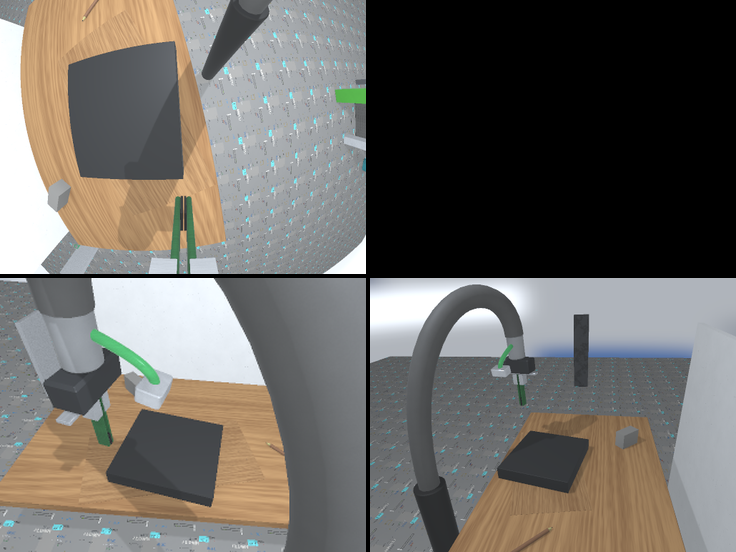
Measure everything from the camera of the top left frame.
Is the block located at (x=58, y=195) nearer the camera than pixel (x=290, y=17), or is it the reverse?
Looking at the block located at (x=58, y=195) and pixel (x=290, y=17), the camera sits closer to the block located at (x=58, y=195).
The pen located at (x=89, y=9) — depth (centimetres)? No need to be exact.
As far as I can tell, the pen located at (x=89, y=9) is 24 cm from the camera.
Estimate the distance between the camera and the box located at (x=127, y=113). Give it in centimetres. No need to be exact.
The box located at (x=127, y=113) has a depth from the camera of 26 cm.
Ranking pixel (x=141, y=160) and pixel (x=301, y=137) by distance from the camera, which comes out farther?
In terms of distance to the camera, between pixel (x=141, y=160) and pixel (x=301, y=137) the larger belongs to pixel (x=301, y=137).
Which sits further from the lens, pixel (x=183, y=80) or pixel (x=222, y=81)?
In this photo, of pixel (x=222, y=81) and pixel (x=183, y=80), the more distant one is pixel (x=222, y=81).
camera to pixel (x=294, y=117) distance pls
Give it in centimetres. No need to be exact.
In camera coordinates, pixel (x=294, y=117) has a depth of 101 cm.
